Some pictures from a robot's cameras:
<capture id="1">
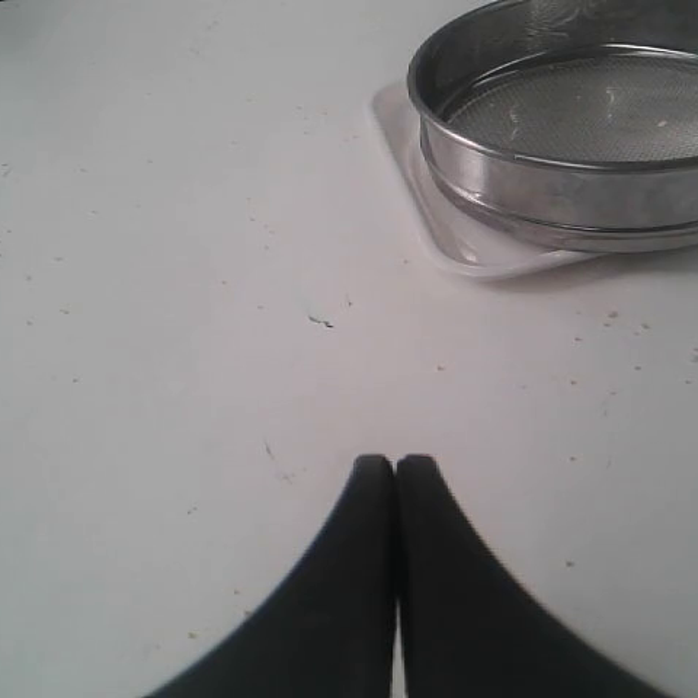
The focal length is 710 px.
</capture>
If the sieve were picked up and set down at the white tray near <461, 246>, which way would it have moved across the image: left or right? left
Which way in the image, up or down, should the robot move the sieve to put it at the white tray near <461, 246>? down
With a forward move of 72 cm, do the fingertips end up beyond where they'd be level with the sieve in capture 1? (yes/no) yes
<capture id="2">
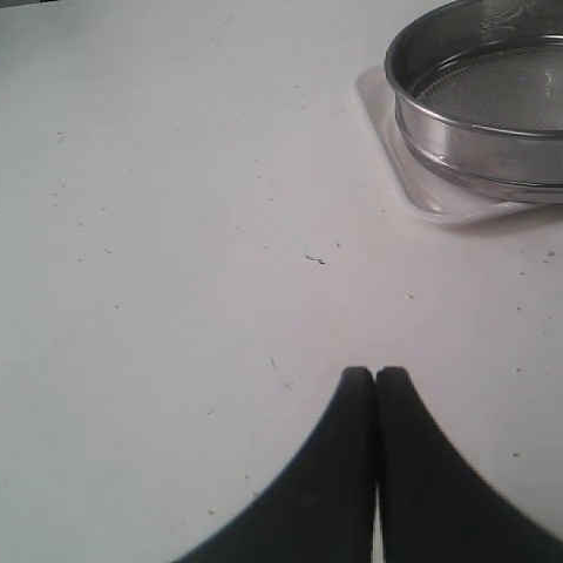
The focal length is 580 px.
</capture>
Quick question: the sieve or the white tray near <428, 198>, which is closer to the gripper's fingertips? the white tray
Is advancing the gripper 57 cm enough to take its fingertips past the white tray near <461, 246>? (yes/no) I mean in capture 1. yes
